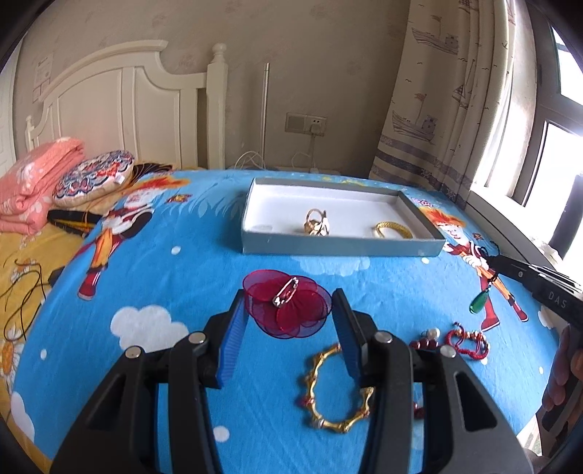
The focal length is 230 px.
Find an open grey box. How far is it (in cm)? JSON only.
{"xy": [342, 250], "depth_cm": 27.5}
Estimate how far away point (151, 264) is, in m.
0.24
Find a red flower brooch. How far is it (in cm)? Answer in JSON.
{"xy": [287, 308], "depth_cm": 11.3}
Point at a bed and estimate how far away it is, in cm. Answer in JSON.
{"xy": [189, 277], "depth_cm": 22.9}
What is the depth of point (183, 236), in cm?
28.5
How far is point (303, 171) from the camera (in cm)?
96.0
